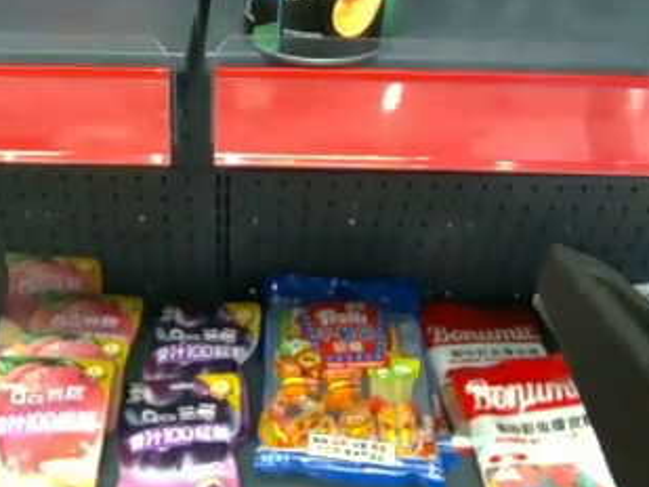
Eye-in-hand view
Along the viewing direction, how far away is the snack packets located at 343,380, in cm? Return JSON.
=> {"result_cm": 63.8}
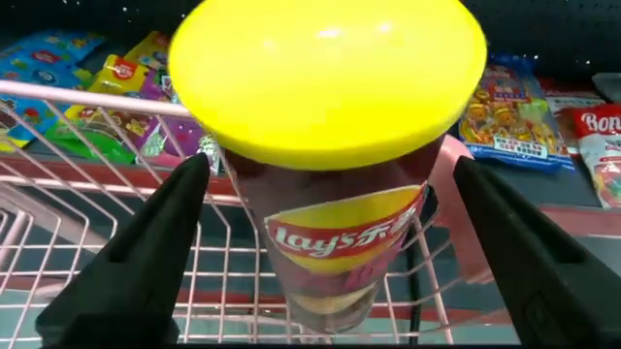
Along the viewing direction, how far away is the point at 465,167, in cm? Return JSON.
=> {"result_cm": 12.0}
